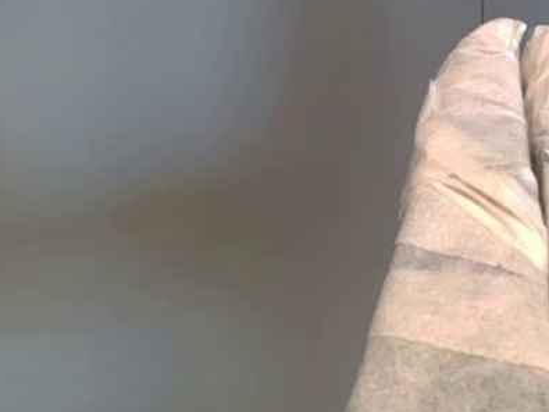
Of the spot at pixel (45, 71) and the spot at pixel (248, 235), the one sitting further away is the spot at pixel (248, 235).
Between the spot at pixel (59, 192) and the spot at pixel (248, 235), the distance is 15.2 cm.
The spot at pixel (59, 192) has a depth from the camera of 63.2 cm.
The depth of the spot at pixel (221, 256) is 72.3 cm.
